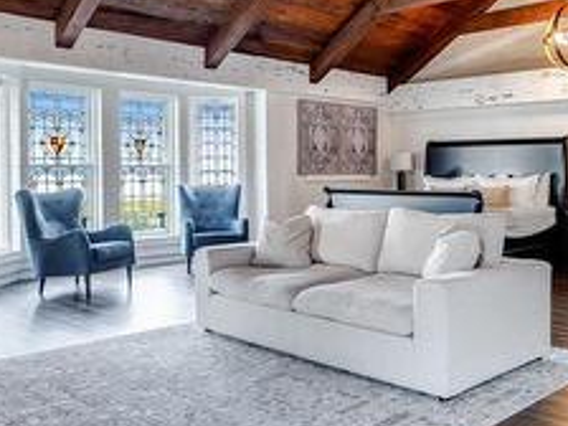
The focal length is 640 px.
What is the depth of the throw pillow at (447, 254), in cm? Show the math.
Edge pixels: (428, 255), (480, 255)
Real span ≈ 30.9 cm
Apparent span = 480 − 428 = 52 px
Distance = focal length × real span / apparent span = 640 × 30.9 / 52 = 380.3 cm
